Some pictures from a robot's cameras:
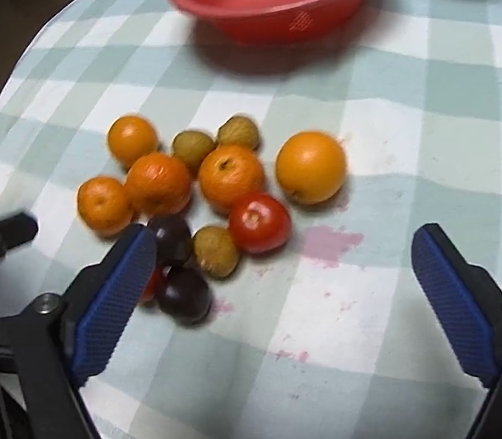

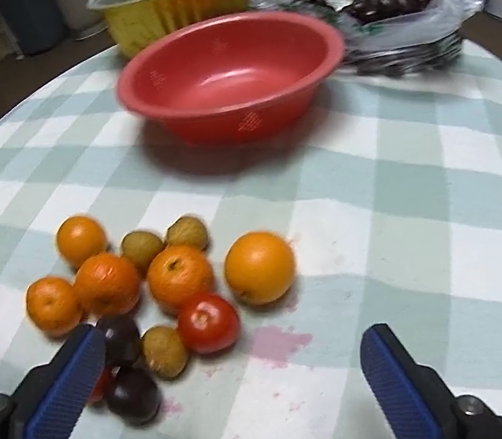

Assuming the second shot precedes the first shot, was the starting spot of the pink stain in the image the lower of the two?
yes
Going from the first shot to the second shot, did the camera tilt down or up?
up
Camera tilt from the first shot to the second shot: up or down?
up
